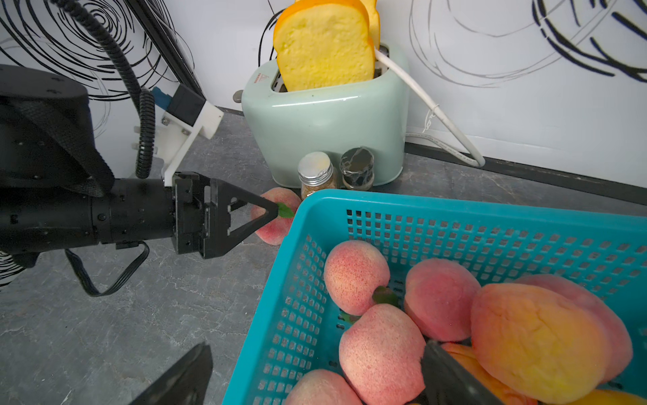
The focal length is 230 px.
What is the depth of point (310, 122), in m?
0.285
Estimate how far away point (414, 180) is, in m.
0.366
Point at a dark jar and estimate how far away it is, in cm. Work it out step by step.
Location: (358, 167)
Opposite edges: (340, 168), (373, 168)
Size in pixels = 373 − 340 = 33 px
Real size ≈ 3.9 cm
Distance = focal length × real size / size in pixels = 230 × 3.9 / 33 = 27.2 cm
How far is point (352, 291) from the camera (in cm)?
22.6
